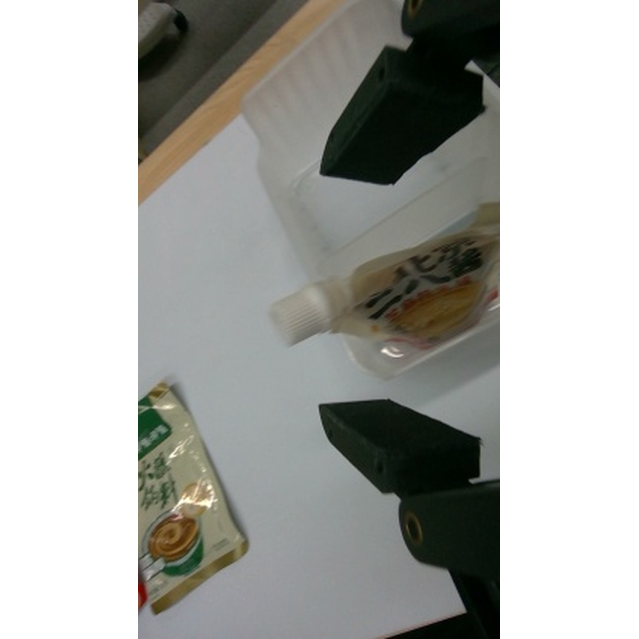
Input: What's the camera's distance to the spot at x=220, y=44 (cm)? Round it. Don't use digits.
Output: One hundred thirty-three centimetres.
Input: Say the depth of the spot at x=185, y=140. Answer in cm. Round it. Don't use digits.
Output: Forty-three centimetres.
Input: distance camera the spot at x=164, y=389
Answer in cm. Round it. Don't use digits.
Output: Thirty-three centimetres.
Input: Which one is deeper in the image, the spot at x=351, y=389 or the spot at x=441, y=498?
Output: The spot at x=351, y=389.
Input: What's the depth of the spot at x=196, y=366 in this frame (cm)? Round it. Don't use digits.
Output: Thirty-four centimetres.
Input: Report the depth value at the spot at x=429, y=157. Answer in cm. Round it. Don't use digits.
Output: Twenty-seven centimetres.
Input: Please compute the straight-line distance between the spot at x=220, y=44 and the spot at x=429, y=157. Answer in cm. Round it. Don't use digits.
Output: One hundred fifty-three centimetres.
